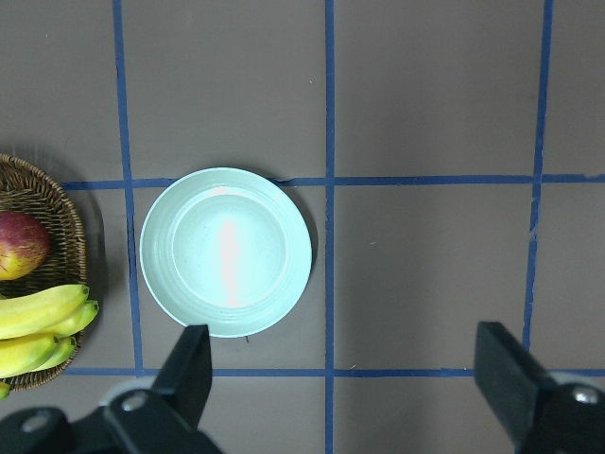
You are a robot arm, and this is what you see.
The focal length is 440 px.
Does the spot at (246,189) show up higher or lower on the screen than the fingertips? higher
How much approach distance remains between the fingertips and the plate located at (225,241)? 357 mm
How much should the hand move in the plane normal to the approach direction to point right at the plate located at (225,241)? 120 mm left, 55 mm down
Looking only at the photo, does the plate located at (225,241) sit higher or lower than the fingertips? higher
